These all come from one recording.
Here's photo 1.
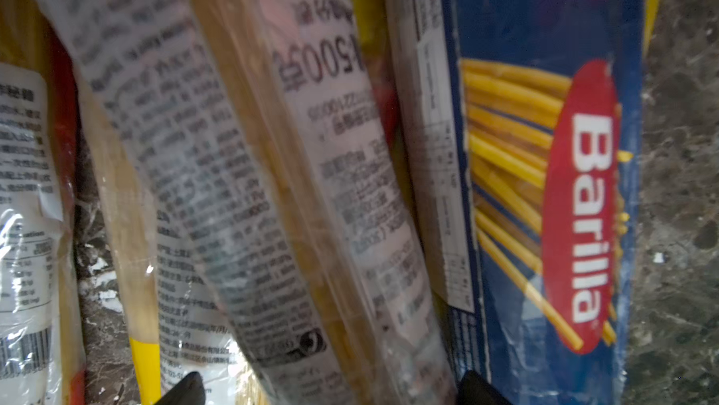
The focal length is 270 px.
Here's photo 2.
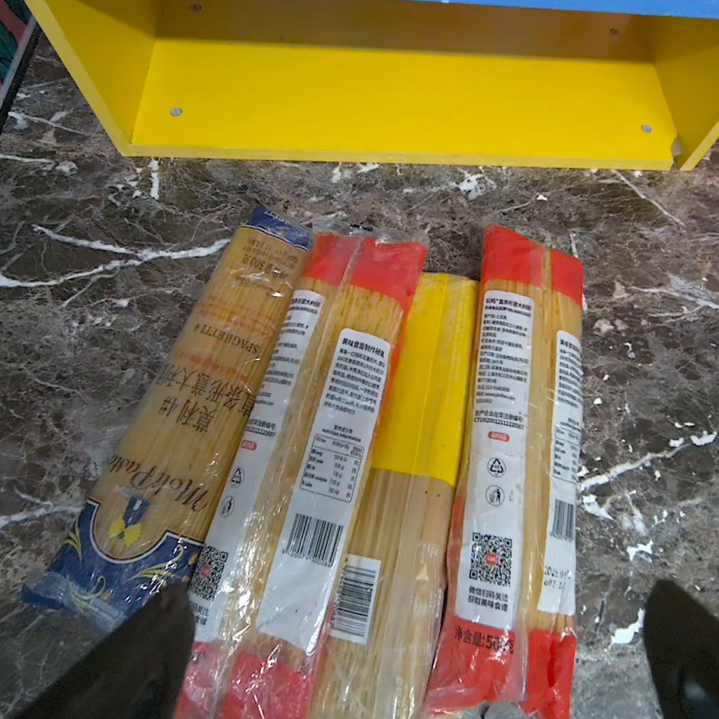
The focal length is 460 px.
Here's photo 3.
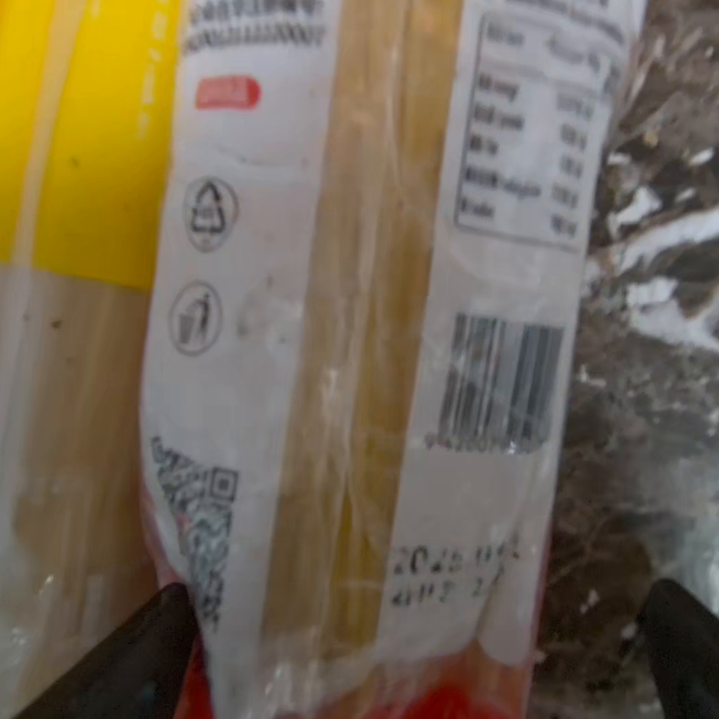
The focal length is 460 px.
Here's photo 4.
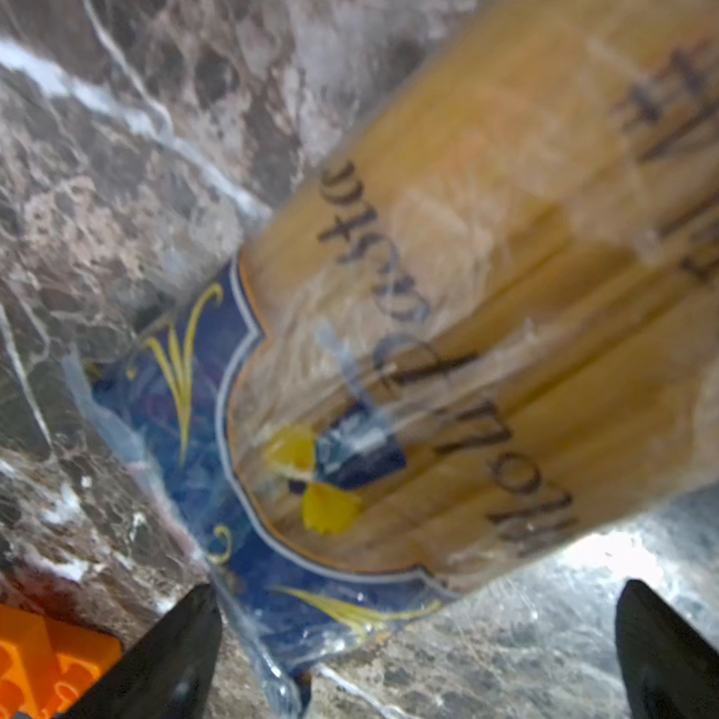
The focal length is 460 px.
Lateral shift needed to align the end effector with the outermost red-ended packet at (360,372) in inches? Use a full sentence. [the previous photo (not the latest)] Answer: The left/right displacement of the outermost red-ended packet at (360,372) relative to the tool tip is 0.3 in to the left.
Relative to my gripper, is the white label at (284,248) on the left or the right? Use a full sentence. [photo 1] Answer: For alignment with the white label at (284,248), the direction of travel is left.
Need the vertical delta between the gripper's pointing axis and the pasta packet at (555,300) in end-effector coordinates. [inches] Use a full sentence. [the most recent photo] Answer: The gripper-frame vertical offset from the gripper line to the pasta packet at (555,300) comes out to 2.6 in up.
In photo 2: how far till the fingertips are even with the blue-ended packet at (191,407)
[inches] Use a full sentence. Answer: The remaining forward travel before the fingers are even with the blue-ended packet at (191,407) is 6.7 in.
